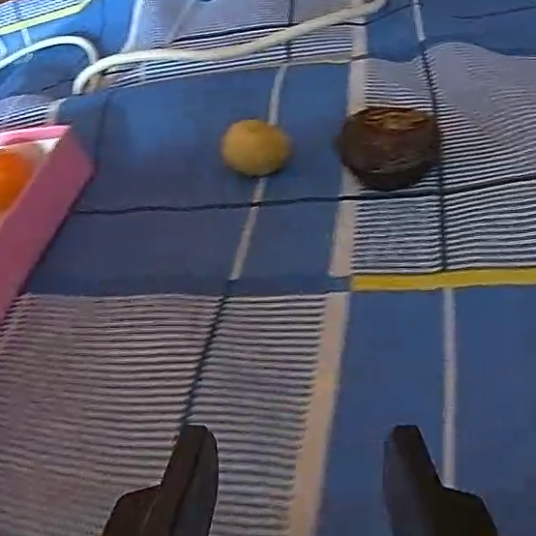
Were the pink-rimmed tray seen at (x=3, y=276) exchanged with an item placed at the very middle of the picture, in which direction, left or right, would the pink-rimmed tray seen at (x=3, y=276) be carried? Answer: right
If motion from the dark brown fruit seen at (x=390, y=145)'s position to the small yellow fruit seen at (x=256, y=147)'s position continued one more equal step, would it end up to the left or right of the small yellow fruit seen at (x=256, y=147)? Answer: left
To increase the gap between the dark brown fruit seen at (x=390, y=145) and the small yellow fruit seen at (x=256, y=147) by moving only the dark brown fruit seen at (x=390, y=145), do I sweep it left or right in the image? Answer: right
